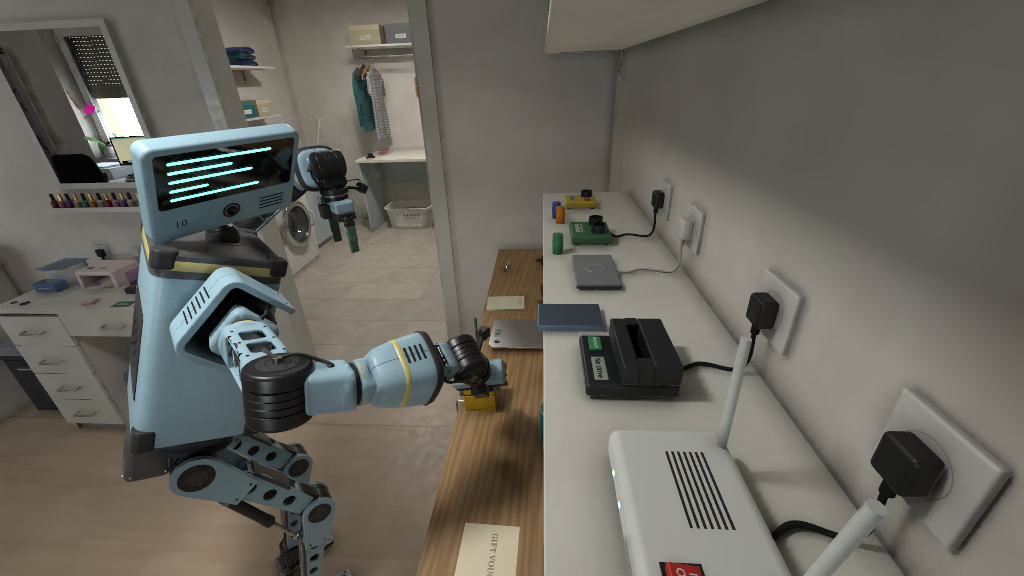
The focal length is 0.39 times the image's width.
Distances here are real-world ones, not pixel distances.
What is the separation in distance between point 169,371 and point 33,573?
62.34 inches

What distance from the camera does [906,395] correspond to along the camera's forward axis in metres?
0.34

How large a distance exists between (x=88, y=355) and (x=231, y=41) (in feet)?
11.25

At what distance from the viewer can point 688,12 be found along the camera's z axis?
63.8 centimetres

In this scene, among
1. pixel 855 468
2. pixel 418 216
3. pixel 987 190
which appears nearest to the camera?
pixel 987 190

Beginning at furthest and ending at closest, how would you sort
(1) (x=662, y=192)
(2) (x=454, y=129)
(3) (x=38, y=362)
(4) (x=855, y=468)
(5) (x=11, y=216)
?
1. (5) (x=11, y=216)
2. (3) (x=38, y=362)
3. (2) (x=454, y=129)
4. (1) (x=662, y=192)
5. (4) (x=855, y=468)

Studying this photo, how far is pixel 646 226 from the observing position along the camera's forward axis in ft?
3.79

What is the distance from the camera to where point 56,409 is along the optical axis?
2.40 metres

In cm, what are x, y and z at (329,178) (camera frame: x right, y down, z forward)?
(-46.1, -27.7, 105.6)

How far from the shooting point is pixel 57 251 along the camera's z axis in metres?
2.27

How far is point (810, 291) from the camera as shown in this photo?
477 mm

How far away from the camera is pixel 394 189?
541.9 cm

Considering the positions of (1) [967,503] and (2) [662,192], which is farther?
(2) [662,192]

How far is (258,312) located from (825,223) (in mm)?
956

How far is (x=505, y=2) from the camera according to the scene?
64.12 inches

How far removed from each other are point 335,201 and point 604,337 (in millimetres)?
793

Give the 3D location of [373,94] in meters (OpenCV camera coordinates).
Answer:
(-1.501, -2.097, 4.530)

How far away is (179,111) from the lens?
1895 millimetres

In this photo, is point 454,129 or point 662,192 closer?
point 662,192

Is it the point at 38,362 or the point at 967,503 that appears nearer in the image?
the point at 967,503

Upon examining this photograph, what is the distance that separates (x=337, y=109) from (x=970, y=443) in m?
5.77

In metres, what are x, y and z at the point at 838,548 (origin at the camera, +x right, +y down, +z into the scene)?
(0.199, 0.159, 0.255)

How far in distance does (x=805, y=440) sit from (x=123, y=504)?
2.58 metres
